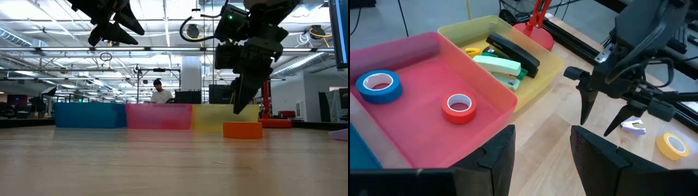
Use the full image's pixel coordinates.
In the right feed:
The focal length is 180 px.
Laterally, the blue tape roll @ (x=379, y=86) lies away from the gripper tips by 28.1 cm left.
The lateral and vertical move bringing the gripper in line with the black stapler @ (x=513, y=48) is 4.1 cm left and 2.6 cm up.
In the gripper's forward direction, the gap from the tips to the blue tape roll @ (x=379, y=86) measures 21.4 cm.
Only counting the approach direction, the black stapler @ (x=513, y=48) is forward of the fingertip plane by 35.9 cm.
